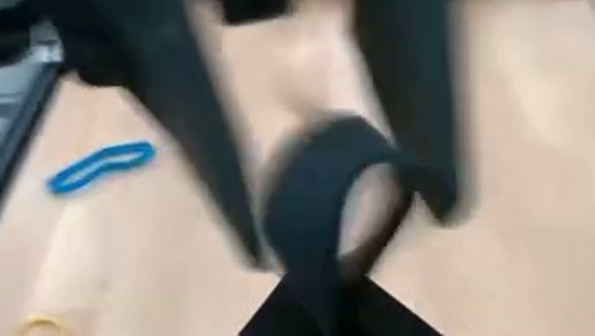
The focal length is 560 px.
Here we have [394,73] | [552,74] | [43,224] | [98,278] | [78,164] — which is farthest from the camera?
[552,74]

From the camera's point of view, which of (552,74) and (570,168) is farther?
(552,74)

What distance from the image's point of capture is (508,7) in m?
0.509

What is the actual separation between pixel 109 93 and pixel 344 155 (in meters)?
0.416

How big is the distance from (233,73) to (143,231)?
173mm

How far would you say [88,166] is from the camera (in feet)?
1.316

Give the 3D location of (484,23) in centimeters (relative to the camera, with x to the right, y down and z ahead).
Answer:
(16.0, -12.4, 49.5)

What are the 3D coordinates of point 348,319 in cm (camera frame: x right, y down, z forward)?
(0.8, 2.3, 8.3)

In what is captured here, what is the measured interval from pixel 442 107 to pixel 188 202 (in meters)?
0.279

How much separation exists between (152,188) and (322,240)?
1.018ft

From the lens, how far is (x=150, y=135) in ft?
1.388

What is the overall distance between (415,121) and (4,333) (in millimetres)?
292

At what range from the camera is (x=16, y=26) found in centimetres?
13.3

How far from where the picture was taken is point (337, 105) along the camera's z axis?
431mm

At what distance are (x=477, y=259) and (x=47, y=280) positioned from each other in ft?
0.842

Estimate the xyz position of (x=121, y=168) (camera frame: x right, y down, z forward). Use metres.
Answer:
(-0.127, 0.000, 0.398)

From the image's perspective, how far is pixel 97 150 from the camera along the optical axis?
0.414 metres

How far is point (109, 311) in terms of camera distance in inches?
12.36

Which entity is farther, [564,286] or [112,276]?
[112,276]

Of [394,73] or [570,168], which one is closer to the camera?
[394,73]

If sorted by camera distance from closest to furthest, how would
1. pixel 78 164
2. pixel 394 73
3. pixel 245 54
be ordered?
1. pixel 394 73
2. pixel 78 164
3. pixel 245 54

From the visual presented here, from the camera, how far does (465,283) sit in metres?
0.311

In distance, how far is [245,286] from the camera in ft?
1.049
